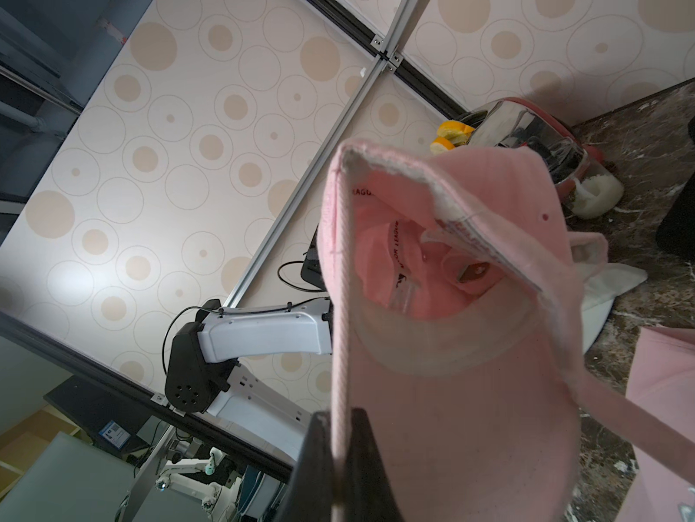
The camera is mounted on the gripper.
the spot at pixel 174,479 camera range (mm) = 1193
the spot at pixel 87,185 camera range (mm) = 664
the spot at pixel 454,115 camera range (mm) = 802
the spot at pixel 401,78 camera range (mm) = 774
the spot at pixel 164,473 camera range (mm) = 1168
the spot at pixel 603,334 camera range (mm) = 356
